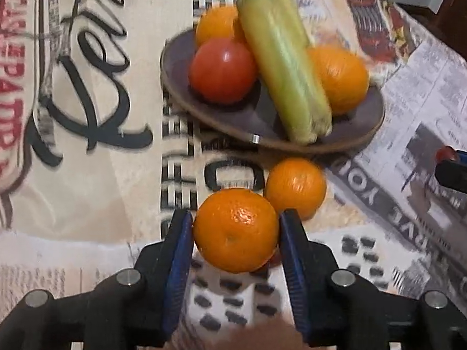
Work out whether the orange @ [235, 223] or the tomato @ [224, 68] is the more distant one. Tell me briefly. Depth comparison of the orange @ [235, 223] and the tomato @ [224, 68]: the farther is the tomato.
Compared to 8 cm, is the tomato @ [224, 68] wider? Nope.
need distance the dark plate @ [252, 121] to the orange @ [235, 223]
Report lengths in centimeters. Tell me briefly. The distance from the dark plate @ [252, 121] to the orange @ [235, 223] is 11.9 cm.
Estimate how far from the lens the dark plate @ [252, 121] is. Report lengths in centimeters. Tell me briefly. The camera is separated from the dark plate @ [252, 121] by 22.1 cm.
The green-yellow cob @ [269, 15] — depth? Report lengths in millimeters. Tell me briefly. The z-distance from the camera to the green-yellow cob @ [269, 15] is 200 mm.
